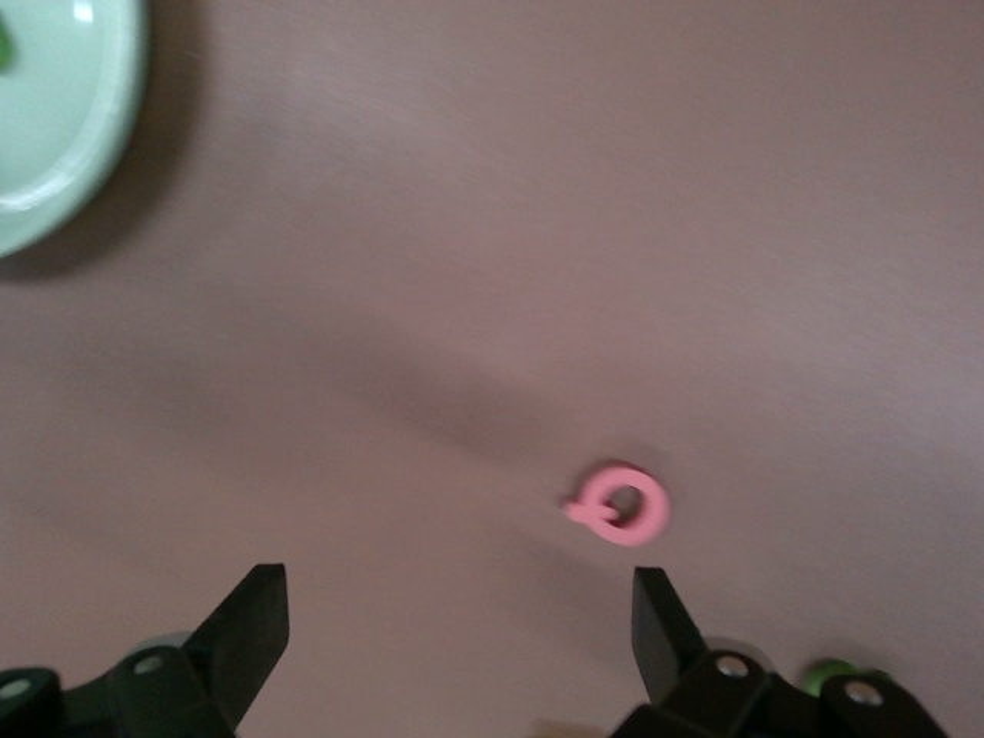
The separation between the fingertips and the green plate near [73, 54] measures 257 mm.
